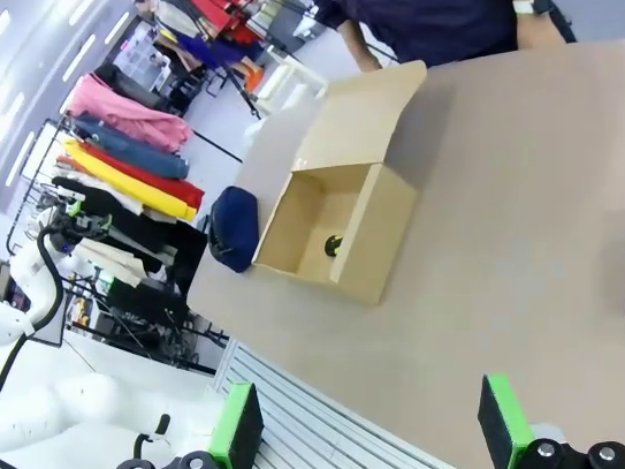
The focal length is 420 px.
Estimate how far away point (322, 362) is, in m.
0.625
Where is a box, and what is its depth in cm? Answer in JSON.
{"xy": [343, 193], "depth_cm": 74.9}
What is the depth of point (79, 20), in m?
3.972
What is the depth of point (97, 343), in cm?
111.1
